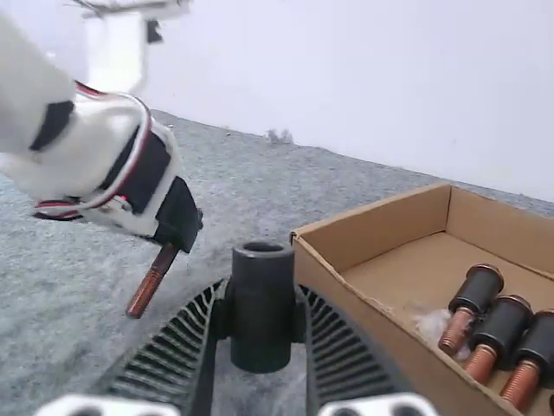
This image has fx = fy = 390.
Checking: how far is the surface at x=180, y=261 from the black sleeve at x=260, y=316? About 183 mm, straight-line.
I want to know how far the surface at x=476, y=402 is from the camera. 147 mm or so.
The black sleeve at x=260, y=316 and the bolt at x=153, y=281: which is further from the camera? The bolt is the more distant one.
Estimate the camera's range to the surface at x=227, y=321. Looks like 118 mm.
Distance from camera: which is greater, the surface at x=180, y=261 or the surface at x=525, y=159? Probably the surface at x=525, y=159.
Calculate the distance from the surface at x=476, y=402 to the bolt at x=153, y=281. 164 mm or so.
